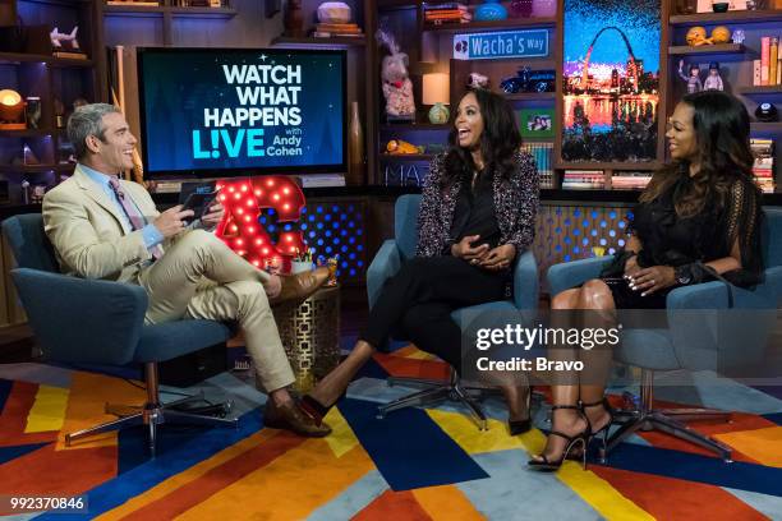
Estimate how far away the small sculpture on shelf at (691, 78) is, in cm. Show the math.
Endpoints: (682, 58), (698, 91)
Actual size ≈ 20.9 cm
Size in pixels = sqrt((698 - 682)^2 + (91 - 58)^2) = 37 px
Focal length ≈ 890 px
Depth = focal length * actual size / size in pixels = 890 * 20.9 / 37 = 502.7 cm
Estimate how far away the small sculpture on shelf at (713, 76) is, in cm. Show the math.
Endpoints: (713, 62), (713, 90)
Actual size ≈ 15.5 cm
Size in pixels = 90 - 62 = 28 px
Depth = focal length * actual size / size in pixels = 890 * 15.5 / 28 = 492.7 cm
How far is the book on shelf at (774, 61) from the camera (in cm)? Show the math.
Endpoints: (775, 37), (775, 84)
Actual size ≈ 26.1 cm
Size in pixels = 84 - 37 = 47 px
Depth = focal length * actual size / size in pixels = 890 * 26.1 / 47 = 494.2 cm
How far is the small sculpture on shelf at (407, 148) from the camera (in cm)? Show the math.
Endpoints: (386, 147), (423, 148)
Actual size ≈ 24.2 cm
Size in pixels = sqrt((423 - 386)^2 + (148 - 147)^2) = 37 px
Depth = focal length * actual size / size in pixels = 890 * 24.2 / 37 = 582.1 cm
